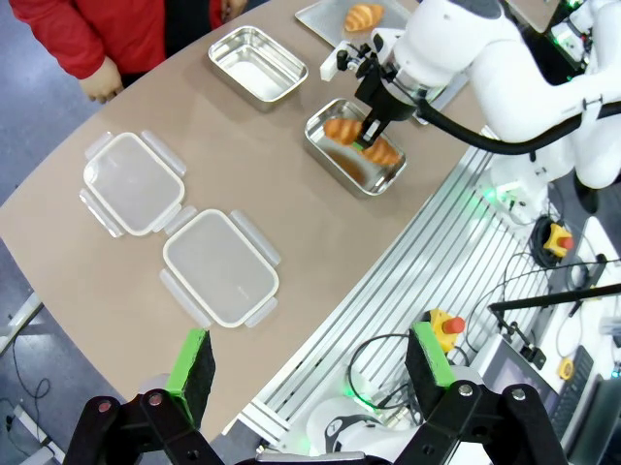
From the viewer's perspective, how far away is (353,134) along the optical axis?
23.21 inches

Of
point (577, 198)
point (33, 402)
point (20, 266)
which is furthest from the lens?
point (33, 402)

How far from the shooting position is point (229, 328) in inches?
22.17

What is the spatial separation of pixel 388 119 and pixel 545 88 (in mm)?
231

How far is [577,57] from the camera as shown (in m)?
1.237

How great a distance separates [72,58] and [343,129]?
53.6 centimetres

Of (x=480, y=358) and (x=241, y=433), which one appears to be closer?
(x=480, y=358)

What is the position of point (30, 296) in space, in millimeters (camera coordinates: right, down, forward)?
(-1248, 264, 1201)

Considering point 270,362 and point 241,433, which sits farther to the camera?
point 241,433

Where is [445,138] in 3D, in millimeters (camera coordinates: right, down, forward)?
(314, -231, 752)

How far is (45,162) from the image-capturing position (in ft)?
1.750

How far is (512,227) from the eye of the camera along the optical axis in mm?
913

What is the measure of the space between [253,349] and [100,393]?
115.9 centimetres

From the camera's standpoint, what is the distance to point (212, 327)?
556 mm

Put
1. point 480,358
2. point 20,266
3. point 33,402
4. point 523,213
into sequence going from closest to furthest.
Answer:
point 20,266
point 480,358
point 523,213
point 33,402

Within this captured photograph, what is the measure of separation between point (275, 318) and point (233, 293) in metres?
0.082

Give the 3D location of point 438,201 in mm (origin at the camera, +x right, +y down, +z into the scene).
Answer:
(334, -94, 876)

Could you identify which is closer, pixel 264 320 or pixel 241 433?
pixel 264 320

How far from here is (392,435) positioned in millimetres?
470

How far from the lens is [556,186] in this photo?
38.76 inches

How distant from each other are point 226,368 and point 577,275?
1.101m

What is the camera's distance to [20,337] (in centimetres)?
117.6

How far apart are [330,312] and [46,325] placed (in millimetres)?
1390
